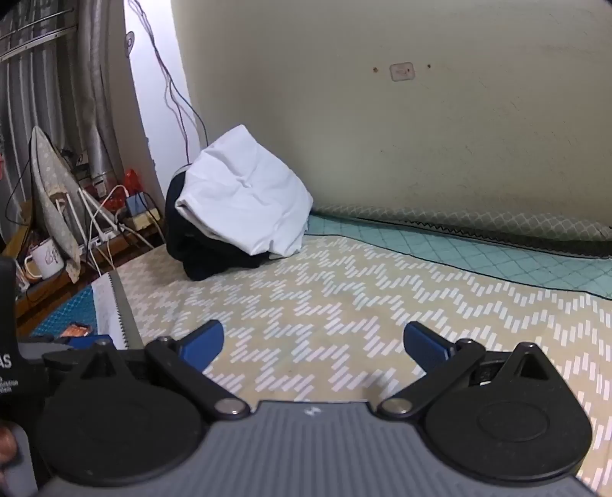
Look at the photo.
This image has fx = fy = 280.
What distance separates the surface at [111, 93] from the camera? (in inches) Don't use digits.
twenty-four inches
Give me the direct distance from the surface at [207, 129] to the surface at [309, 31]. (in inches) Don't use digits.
fourteen inches
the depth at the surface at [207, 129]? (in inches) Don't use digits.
twenty-three inches
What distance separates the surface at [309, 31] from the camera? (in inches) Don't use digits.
fourteen inches
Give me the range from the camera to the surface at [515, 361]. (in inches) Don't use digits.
three inches
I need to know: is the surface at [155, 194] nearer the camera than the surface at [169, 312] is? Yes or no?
no
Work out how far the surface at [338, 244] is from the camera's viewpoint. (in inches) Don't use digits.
thirteen inches
